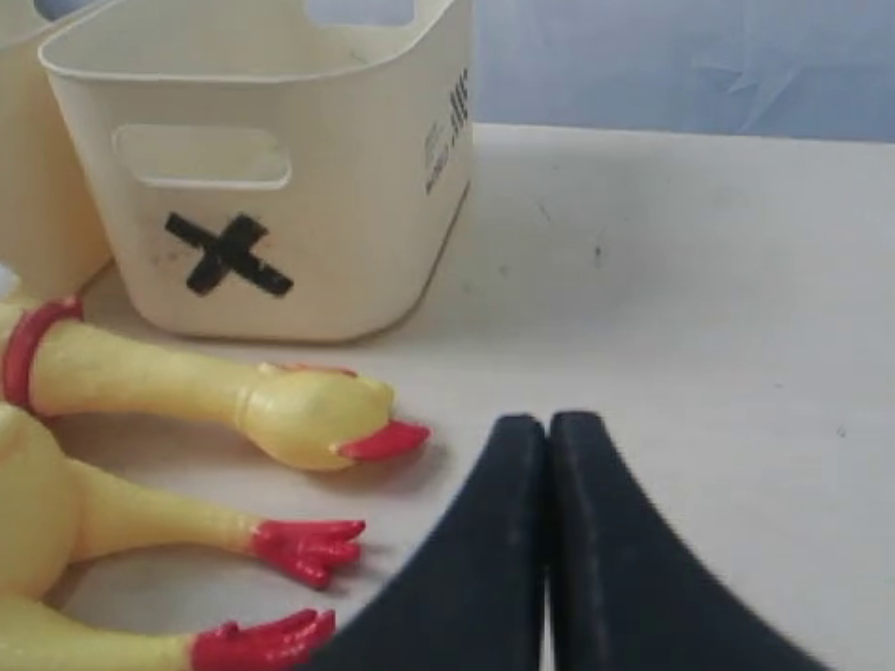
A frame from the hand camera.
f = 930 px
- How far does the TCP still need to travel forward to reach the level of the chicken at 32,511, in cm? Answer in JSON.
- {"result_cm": 16.5}
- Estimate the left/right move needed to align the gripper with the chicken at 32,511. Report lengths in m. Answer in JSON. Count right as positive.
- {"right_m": -0.172}
